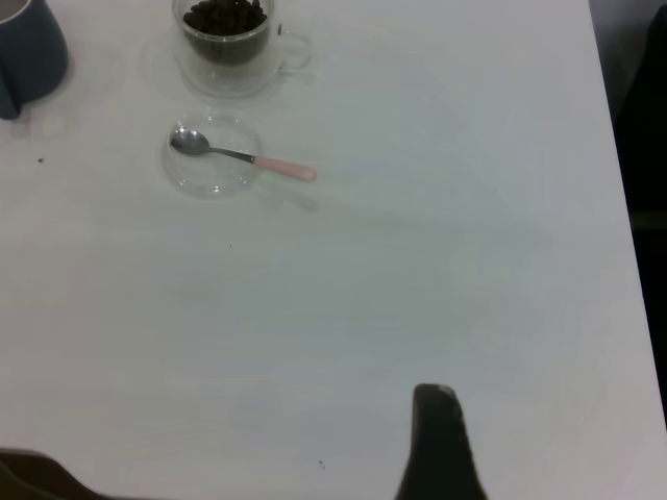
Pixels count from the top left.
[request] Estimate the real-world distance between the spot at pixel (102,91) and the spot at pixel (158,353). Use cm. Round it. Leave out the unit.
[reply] 26
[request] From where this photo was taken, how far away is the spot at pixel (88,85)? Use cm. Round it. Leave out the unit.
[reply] 59
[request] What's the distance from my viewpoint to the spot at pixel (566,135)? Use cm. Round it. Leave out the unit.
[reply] 59
